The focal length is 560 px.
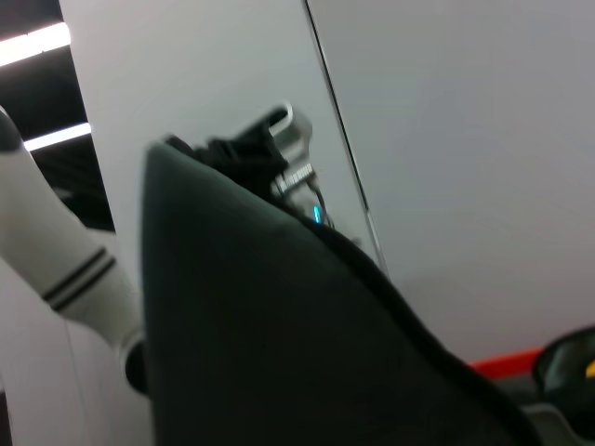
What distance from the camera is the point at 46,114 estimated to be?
331.8cm

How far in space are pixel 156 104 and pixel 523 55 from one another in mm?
543

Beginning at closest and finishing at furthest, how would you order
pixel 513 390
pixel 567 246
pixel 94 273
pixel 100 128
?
pixel 94 273, pixel 513 390, pixel 567 246, pixel 100 128

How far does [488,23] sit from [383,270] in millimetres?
373

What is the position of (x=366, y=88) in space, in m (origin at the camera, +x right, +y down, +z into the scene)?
(0.091, -0.197, 0.814)

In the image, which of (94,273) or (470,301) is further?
(470,301)

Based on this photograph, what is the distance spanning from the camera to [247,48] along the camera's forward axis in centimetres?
85.4

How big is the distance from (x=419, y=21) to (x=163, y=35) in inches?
15.45

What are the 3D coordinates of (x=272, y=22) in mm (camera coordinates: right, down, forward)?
(-46, -303, 847)

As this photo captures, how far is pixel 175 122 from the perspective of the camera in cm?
87.4

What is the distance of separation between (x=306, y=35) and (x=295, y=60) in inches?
1.56

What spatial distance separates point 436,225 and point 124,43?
564 millimetres

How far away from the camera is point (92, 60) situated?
3.007 feet

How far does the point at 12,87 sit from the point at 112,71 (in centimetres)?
257.6

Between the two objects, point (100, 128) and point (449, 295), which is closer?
point (449, 295)

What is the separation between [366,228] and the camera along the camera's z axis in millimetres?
799

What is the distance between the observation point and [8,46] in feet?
9.421

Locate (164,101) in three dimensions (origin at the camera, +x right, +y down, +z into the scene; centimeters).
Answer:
(-21.7, -19.2, 88.1)

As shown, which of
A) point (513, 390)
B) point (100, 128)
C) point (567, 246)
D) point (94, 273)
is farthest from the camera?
point (100, 128)

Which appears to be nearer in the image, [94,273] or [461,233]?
[94,273]

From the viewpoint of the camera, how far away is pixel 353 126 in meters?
0.814

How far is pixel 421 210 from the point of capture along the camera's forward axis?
31.01 inches

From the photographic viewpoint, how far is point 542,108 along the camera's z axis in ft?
2.526
